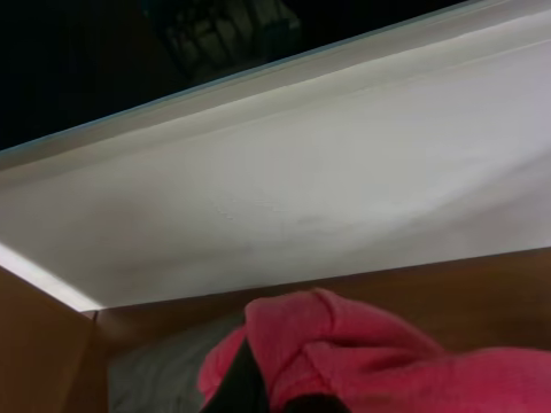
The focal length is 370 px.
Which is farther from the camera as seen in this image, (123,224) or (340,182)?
(123,224)

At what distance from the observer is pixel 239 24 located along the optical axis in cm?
231.0

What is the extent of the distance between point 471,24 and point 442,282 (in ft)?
1.276

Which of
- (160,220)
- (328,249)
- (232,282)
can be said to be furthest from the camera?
(232,282)

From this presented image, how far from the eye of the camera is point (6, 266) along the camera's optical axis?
24.80 inches

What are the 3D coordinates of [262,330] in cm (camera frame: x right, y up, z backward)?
(-0.3, -2.8, -8.3)

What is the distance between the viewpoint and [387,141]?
422 mm

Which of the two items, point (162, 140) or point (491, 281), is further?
point (491, 281)

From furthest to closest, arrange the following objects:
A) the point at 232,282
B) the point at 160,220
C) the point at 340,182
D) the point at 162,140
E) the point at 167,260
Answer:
the point at 232,282 > the point at 167,260 > the point at 160,220 > the point at 340,182 > the point at 162,140

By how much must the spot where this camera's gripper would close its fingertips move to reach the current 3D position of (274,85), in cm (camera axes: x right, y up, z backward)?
(-0.1, 16.0, -29.4)

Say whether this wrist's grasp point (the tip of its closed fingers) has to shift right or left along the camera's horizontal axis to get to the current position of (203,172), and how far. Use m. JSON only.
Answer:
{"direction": "left", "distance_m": 0.091}

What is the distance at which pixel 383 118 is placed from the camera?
0.399m

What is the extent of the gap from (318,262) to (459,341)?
0.237m

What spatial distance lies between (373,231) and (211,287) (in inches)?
12.97

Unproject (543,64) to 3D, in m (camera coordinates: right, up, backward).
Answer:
(0.251, 0.133, -0.343)

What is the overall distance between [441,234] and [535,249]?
0.516 feet

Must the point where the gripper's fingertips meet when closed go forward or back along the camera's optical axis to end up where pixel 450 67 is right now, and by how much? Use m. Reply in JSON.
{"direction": "forward", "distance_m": 0.255}

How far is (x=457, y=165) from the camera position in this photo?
44.5 centimetres

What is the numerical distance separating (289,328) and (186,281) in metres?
0.638

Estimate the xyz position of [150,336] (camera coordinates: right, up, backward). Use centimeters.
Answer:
(-23.8, -24.9, -71.3)

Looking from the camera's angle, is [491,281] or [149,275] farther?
[149,275]

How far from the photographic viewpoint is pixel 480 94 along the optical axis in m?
0.370

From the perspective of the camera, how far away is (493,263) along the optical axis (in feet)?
1.893

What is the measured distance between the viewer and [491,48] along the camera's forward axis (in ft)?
1.104

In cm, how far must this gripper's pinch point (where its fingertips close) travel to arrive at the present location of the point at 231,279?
60.0

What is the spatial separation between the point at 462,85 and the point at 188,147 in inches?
11.84

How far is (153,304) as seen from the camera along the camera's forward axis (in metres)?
0.760
